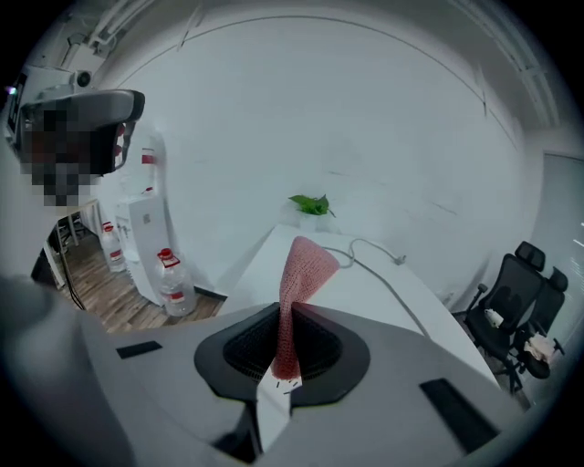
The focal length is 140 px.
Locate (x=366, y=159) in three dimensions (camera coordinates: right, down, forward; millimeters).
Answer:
(386, -385, 602)

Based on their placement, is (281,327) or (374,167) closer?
(281,327)

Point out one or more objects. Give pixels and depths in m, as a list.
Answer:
- cloth (306,265): 0.117 m

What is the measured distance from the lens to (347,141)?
0.58m

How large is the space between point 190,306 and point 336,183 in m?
1.31

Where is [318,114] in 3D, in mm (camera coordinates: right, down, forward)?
(134, -591, 546)

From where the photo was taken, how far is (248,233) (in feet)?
2.64

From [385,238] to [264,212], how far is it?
730mm

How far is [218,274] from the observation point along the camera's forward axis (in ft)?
3.07

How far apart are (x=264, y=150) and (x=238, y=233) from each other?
0.49 metres

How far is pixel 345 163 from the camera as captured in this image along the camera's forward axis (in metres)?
0.62

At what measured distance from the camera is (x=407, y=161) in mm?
568

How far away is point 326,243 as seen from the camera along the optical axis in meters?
0.59

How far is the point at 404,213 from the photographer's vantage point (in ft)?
2.19

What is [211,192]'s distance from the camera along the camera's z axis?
74.0cm

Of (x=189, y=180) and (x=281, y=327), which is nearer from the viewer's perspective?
(x=281, y=327)

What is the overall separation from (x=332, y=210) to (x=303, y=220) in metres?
0.18

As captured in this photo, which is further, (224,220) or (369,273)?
(224,220)
